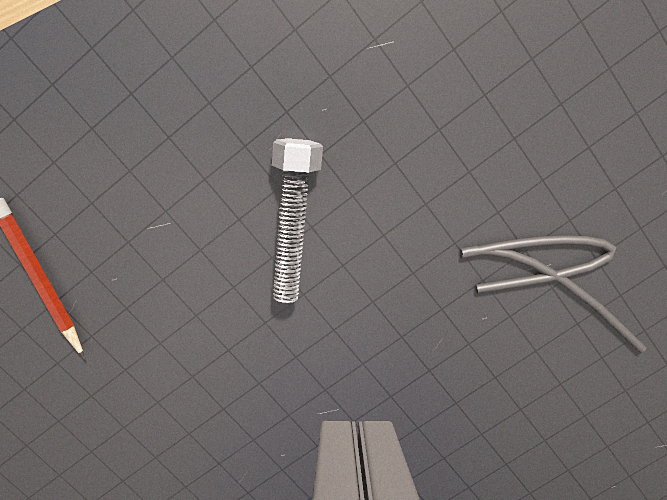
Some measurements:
left or right for pixel [496, 344]
Tell me briefly.
Right, no doubt.
State the distance between the gripper fingertips and the pencil at [34, 271]. [cm] Tell me briefly.
29.7 centimeters in a straight line.
Please find the distance between the bolt at [292, 210] and the gripper's fingertips. [cm] Tell me briefly.
Roughly 22.3 centimeters.
Relative to my gripper, is pixel [249, 247] on the left or the right? Tell me briefly.
Left, judging by the image.
State the lateral offset of pixel [622, 418] with respect to the gripper tips. [cm] Tell me briefly.
20.7 centimeters to the right or so.
I need the approach-axis distance from the fingertips to pixel [496, 344]. [cm] Tell me briefly.
Looks like 24.2 centimeters.
